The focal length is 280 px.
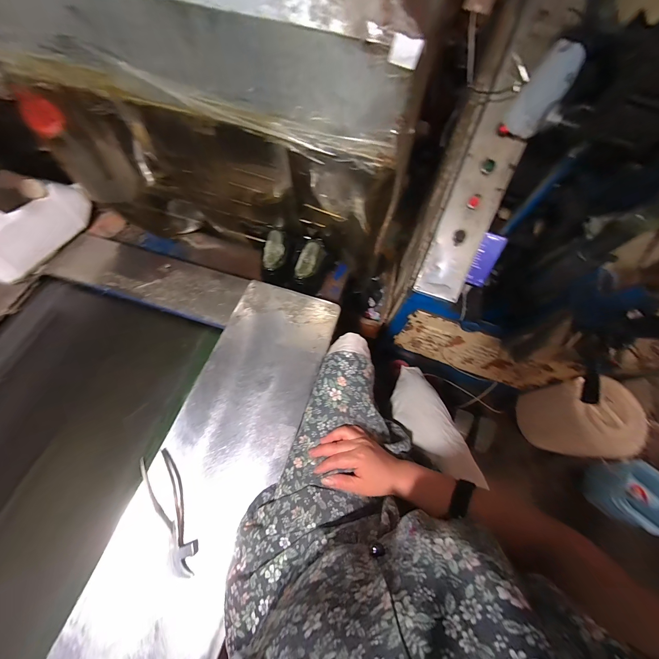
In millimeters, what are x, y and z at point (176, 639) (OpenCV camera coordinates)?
(-220, 446, 401)

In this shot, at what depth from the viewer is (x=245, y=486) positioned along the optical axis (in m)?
0.49

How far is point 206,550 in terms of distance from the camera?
44.8 cm

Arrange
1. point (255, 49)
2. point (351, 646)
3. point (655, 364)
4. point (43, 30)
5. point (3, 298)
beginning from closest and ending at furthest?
point (351, 646) < point (255, 49) < point (43, 30) < point (3, 298) < point (655, 364)

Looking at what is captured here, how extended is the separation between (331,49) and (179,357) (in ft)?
1.85

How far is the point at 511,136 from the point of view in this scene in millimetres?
687

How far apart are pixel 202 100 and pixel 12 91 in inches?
15.13

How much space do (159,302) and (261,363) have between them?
0.28 meters

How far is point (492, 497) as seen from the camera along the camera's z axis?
1.31m

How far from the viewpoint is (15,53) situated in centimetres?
44.8

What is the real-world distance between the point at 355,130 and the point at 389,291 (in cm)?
76.5

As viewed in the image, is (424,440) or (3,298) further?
(3,298)

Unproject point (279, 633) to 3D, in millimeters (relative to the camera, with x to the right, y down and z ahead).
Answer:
(-46, 278, 255)

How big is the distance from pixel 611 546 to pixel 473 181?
160.3cm

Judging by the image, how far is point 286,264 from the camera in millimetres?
715

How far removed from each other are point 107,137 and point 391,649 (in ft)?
2.77

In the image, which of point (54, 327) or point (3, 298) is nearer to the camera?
point (54, 327)

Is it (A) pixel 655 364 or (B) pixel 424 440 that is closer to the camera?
(B) pixel 424 440

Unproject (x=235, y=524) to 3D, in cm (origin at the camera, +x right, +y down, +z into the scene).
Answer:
(-15.9, 32.9, 46.8)

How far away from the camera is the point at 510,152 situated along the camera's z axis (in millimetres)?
696

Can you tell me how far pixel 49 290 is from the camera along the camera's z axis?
0.65 m

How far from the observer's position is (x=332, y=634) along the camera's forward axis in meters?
0.22

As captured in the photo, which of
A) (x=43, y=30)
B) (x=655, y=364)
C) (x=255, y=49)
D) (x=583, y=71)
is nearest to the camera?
(x=255, y=49)
